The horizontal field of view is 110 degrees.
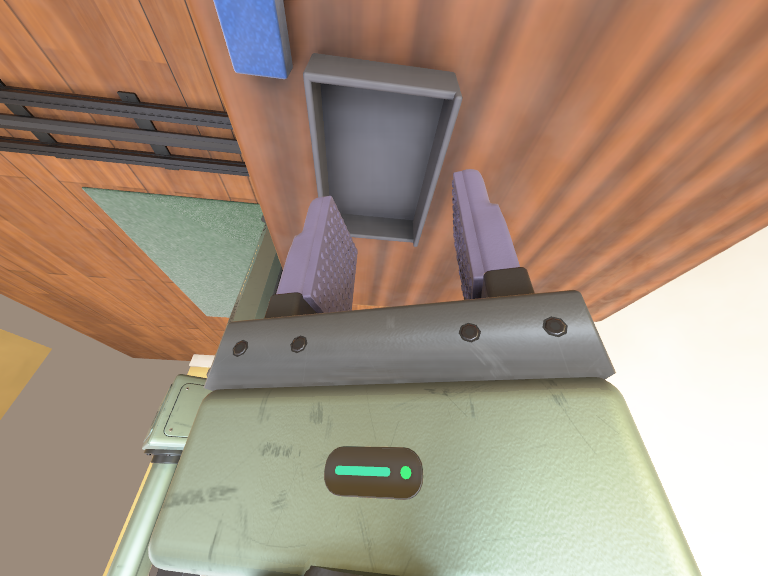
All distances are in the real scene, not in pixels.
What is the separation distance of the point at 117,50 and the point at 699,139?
142.8 centimetres

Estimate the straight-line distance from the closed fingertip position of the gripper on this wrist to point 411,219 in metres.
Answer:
0.178

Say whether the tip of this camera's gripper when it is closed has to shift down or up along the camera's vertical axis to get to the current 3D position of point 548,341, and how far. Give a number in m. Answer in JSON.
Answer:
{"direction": "down", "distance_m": 0.044}

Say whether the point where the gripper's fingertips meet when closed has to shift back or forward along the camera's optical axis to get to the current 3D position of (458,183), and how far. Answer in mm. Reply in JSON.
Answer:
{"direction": "back", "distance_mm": 25}

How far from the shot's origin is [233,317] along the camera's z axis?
0.739 meters

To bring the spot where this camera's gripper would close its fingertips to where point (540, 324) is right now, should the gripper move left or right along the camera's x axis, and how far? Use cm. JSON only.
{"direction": "right", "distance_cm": 2.8}

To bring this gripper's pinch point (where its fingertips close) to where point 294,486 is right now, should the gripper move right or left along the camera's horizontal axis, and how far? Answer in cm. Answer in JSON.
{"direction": "left", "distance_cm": 2.4}

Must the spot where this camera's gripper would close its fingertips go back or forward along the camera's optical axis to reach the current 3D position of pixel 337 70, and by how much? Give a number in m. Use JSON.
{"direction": "forward", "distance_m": 0.043}

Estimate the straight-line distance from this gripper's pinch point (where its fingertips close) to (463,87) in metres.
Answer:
0.143

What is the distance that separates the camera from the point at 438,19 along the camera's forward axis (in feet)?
0.551

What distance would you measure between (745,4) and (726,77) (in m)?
0.044

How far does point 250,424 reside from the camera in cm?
6.1

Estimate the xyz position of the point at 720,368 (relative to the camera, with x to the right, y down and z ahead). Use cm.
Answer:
(108.6, 26.0, 87.1)

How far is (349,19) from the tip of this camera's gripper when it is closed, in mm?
144

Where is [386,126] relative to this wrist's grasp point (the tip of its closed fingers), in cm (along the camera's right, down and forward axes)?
(-0.4, -9.7, 9.0)

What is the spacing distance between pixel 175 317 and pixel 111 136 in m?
1.860

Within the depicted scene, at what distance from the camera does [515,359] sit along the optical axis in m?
0.057

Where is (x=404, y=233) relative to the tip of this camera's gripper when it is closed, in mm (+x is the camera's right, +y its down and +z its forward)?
(15, -25, 160)

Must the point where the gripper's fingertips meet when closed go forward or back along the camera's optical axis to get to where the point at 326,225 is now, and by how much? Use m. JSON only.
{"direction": "back", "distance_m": 0.019}

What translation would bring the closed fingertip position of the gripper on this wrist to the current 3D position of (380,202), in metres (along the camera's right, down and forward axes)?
(-0.010, -0.056, 0.153)
